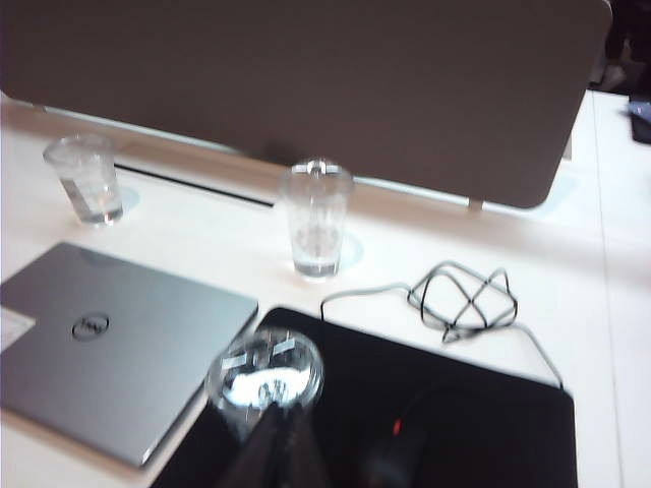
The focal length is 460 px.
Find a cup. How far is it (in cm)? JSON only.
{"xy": [79, 158], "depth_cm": 67.0}
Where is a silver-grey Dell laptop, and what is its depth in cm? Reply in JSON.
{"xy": [112, 361], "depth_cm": 50.5}
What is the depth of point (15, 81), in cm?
104.8
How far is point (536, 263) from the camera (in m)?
0.677
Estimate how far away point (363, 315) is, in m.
0.590
